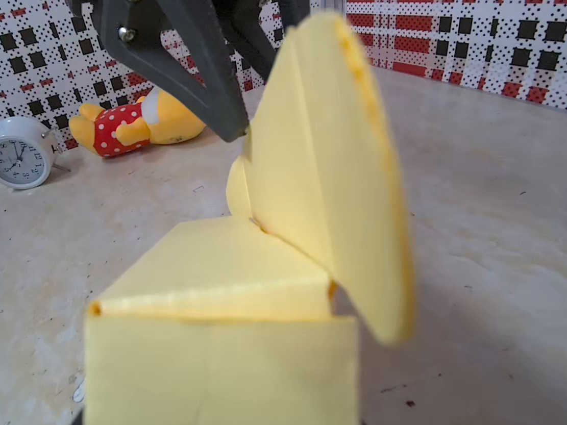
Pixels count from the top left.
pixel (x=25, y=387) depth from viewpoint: 21.4 cm
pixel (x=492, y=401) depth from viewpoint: 21.5 cm
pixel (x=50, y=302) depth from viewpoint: 26.7 cm
